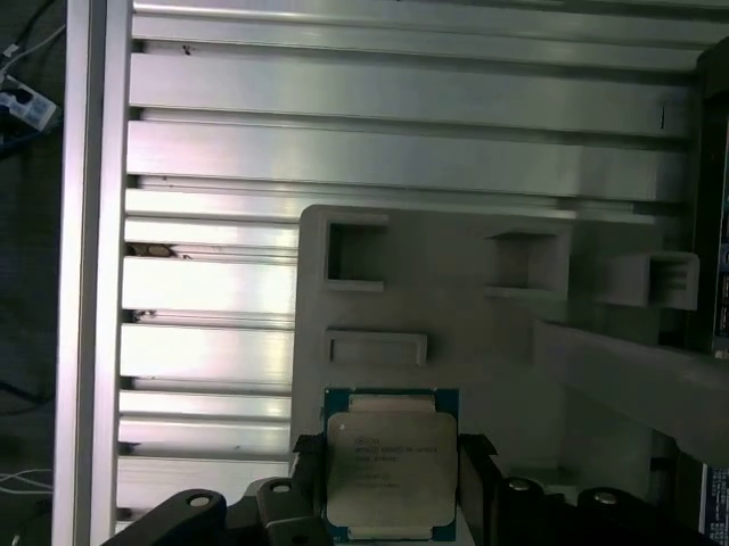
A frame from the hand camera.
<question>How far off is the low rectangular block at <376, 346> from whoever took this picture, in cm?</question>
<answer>25.0</answer>
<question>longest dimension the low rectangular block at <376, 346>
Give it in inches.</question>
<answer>2.2</answer>
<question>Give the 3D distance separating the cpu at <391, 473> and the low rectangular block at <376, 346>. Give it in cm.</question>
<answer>11.2</answer>
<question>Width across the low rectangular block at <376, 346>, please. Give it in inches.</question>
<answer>0.7</answer>
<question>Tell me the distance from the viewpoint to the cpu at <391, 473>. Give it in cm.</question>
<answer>14.0</answer>
